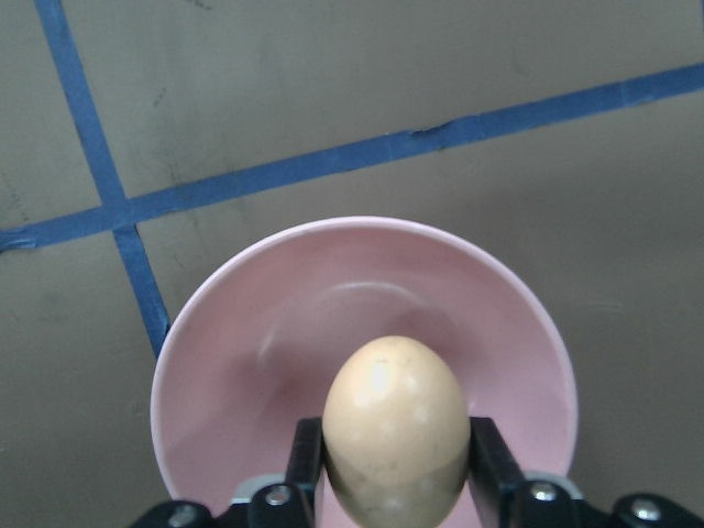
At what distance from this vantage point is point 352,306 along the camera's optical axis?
203 mm

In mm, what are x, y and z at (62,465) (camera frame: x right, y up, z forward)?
(-132, -91, 226)

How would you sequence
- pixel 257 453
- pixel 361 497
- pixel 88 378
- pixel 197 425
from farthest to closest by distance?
pixel 88 378 → pixel 257 453 → pixel 197 425 → pixel 361 497

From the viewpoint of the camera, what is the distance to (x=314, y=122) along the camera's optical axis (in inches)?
7.78

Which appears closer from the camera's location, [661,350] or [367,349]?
[367,349]

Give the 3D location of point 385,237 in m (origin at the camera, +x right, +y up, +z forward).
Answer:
(0.009, 0.008, 0.163)

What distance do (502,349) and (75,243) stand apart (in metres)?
0.173

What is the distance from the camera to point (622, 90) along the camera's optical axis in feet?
0.640

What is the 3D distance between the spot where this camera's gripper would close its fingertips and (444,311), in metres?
0.058

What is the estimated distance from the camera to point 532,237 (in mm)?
205

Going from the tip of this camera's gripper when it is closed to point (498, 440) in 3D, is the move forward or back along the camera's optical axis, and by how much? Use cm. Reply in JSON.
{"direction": "back", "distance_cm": 2.1}

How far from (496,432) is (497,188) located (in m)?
0.098

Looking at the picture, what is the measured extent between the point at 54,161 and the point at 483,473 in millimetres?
194

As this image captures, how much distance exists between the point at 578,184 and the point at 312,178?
0.105 metres

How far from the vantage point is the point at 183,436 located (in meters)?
0.172

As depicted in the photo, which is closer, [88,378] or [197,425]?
[197,425]

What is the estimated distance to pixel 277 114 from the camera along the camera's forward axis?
0.197 meters

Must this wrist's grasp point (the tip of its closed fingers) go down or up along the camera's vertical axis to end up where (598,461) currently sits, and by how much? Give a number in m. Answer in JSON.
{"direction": "down", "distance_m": 0.029}

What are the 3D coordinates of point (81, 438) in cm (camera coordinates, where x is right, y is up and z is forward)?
(-12.1, -7.7, 22.4)

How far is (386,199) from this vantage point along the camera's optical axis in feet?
0.663

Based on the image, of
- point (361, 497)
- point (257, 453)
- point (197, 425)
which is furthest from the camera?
point (257, 453)

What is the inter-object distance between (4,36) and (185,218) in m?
0.096

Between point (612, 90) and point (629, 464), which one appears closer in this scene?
point (612, 90)

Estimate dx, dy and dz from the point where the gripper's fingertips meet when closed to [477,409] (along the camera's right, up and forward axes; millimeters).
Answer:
(35, 2, 37)

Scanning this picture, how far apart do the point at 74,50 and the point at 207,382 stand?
0.136 m

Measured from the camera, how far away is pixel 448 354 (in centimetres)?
20.4

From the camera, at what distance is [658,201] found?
203 mm
